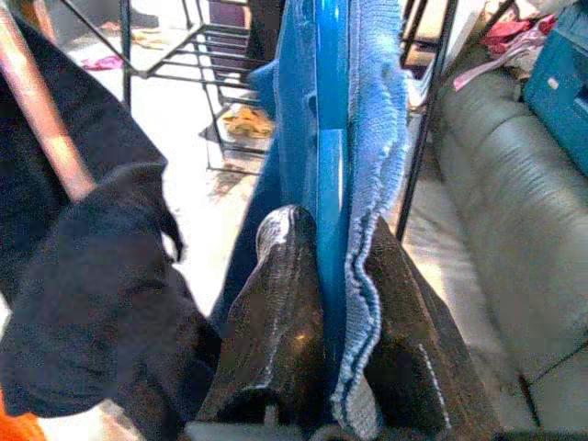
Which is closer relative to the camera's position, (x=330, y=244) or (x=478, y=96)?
(x=330, y=244)

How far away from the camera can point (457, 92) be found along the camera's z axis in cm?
116.9

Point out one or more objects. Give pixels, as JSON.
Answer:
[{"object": "blue hanger", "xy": [328, 137]}]

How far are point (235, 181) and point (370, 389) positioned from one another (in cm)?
121.3

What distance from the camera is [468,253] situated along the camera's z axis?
3.539 ft

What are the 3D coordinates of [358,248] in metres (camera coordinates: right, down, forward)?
(0.011, 0.005, 0.065)

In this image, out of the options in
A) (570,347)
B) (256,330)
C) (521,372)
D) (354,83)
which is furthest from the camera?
(521,372)

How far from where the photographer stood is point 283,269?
2.61 inches

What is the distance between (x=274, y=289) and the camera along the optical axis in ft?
0.21

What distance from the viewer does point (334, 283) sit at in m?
0.07

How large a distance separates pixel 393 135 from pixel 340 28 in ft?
0.09

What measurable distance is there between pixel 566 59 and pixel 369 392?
1027mm

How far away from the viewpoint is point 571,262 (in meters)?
0.64

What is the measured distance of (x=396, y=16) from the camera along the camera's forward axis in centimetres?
8.3

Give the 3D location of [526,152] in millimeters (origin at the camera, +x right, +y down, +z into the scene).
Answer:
(526, -147, 833)

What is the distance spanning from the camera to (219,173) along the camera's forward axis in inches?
50.07

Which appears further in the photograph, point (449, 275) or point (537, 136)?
point (449, 275)
